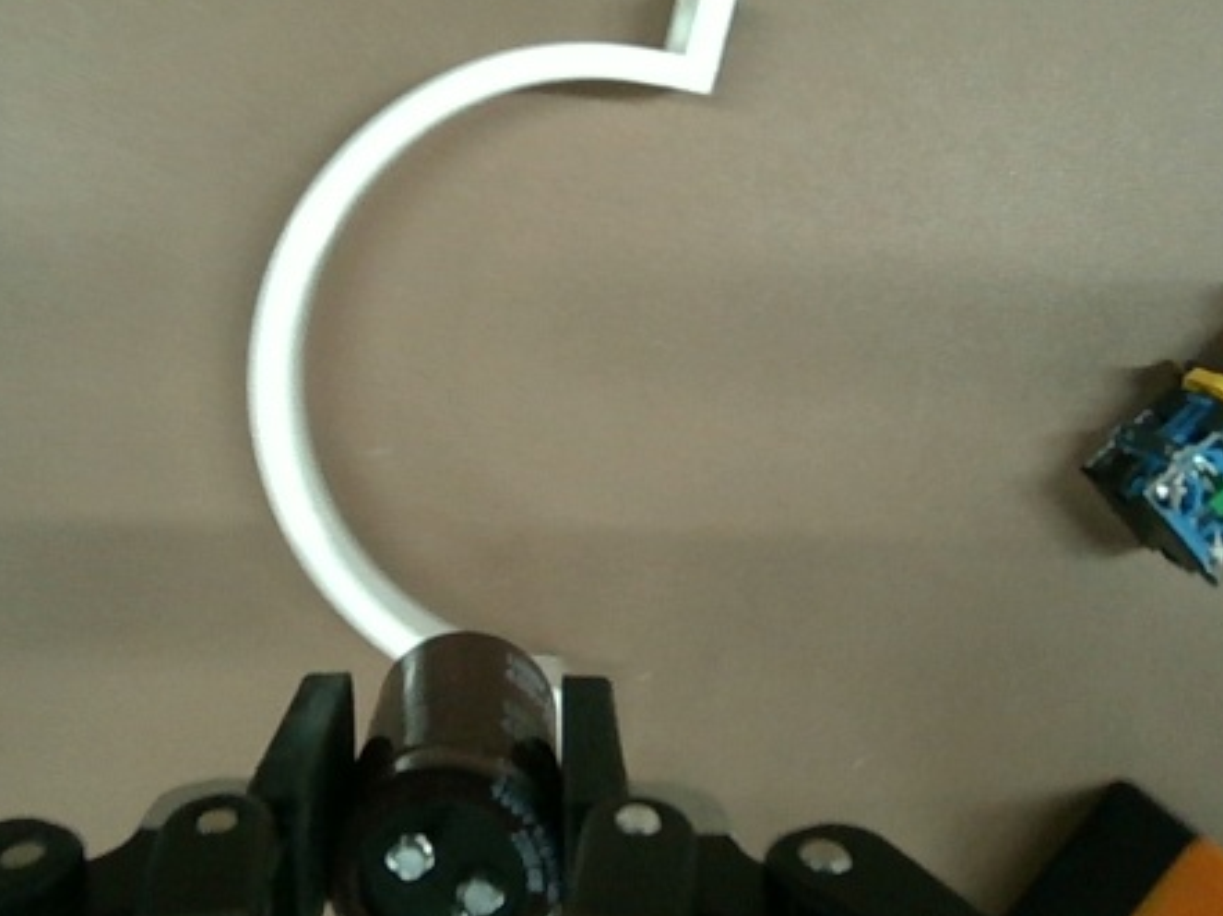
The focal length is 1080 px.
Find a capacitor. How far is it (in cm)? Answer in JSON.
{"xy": [446, 870], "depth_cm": 12.7}
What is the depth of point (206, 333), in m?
0.26
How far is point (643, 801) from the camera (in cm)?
12.2
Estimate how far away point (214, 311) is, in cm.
26.1
